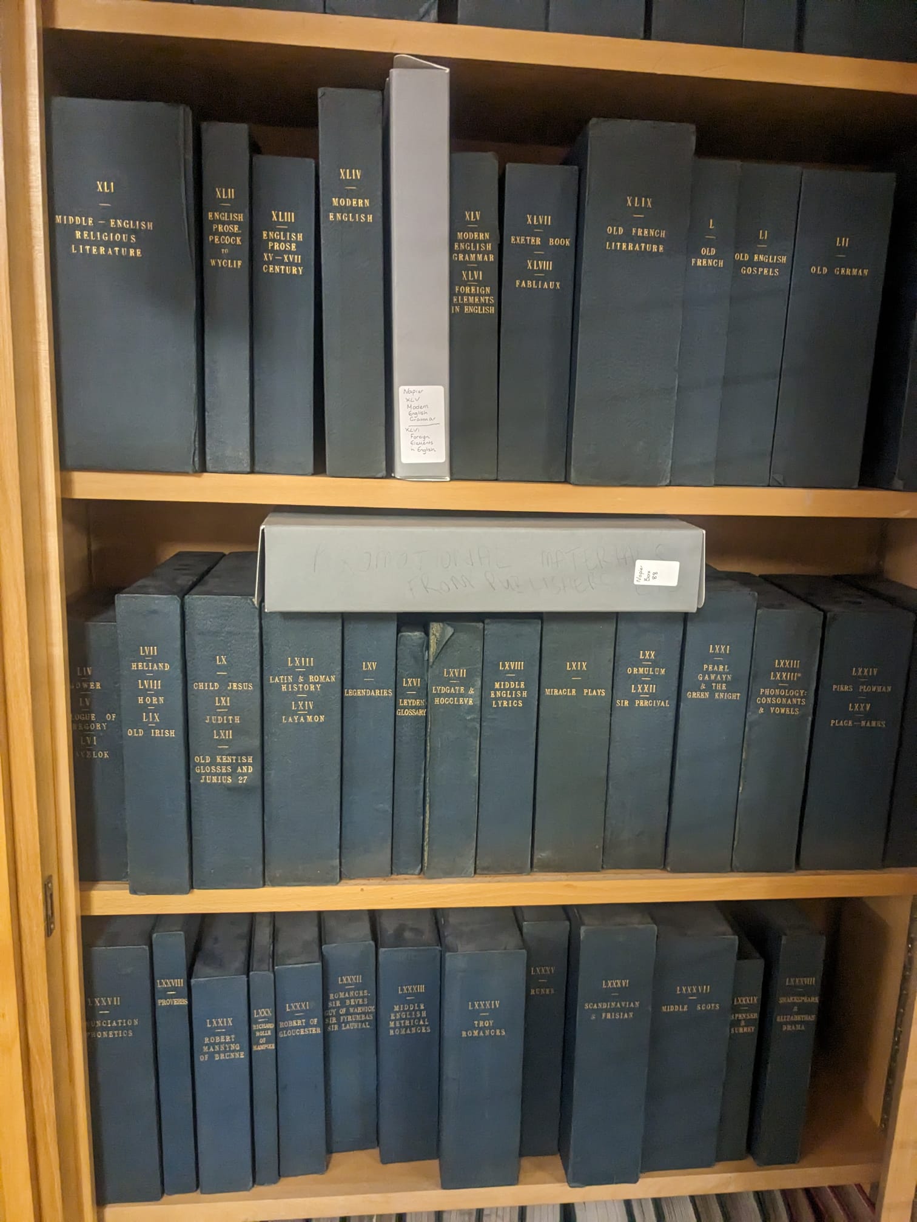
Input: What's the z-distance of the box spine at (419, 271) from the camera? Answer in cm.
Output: 73.7
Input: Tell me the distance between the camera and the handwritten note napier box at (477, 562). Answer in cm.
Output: 77.6
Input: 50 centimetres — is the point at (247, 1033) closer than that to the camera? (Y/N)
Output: N.
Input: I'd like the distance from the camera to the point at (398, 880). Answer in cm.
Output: 84.8
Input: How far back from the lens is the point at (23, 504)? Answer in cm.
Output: 72.4
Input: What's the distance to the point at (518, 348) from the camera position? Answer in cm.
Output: 79.1
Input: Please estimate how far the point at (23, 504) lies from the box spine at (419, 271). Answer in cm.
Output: 29.5
